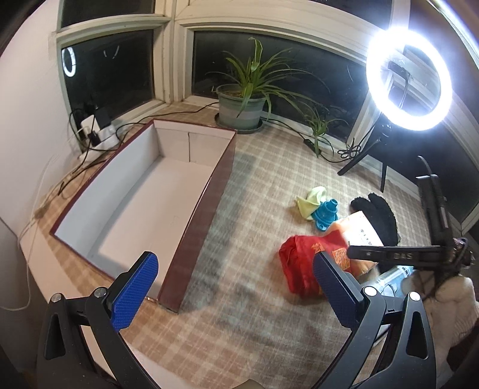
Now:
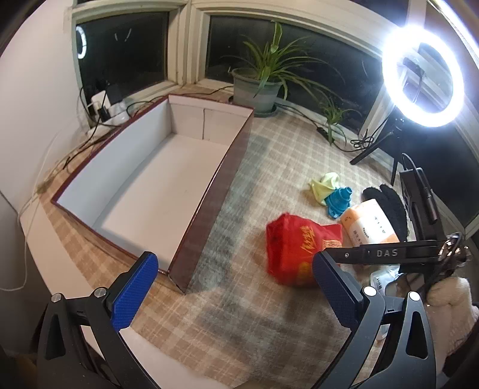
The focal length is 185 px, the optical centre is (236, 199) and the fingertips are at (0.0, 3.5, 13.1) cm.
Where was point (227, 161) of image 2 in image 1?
[212, 183]
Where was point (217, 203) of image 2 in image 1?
[203, 226]
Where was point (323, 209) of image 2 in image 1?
[309, 224]
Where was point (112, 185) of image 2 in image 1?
[105, 212]
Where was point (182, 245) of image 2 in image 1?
[172, 268]
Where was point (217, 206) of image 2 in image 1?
[203, 229]
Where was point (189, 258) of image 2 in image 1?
[179, 280]
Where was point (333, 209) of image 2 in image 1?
[321, 222]
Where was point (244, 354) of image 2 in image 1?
[235, 366]
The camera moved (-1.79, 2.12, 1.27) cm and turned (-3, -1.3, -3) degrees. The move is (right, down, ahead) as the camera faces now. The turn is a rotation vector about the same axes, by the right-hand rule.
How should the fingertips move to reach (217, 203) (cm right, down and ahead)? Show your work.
Match in image 1: (203, 226)
Lens distortion: too large to triangulate
Depth by eye ≈ 23.9 cm
Right of the camera = (x - centre x) × depth / focal length = (217 - 236) × 23.9 / 185 = -2.5 cm
Down from the camera = (y - centre y) × depth / focal length = (203 - 199) × 23.9 / 185 = 0.5 cm
Offset = (right, down, depth) - fingertips = (-2.5, 0.5, 23.9) - (0.0, 3.5, 13.1) = (-2.5, -3.0, 10.8) cm
Between the fingers? no
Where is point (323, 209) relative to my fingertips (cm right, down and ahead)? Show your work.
Match in image 1: (309, 224)
Lens distortion: too large to triangulate
Depth by eye ≈ 31.5 cm
Right of the camera ≈ 16.2 cm
Down from the camera ≈ 1.9 cm
Offset = (right, down, depth) - fingertips = (16.2, 1.9, 31.5) - (0.0, 3.5, 13.1) = (16.2, -1.6, 18.4) cm
Between the fingers? no
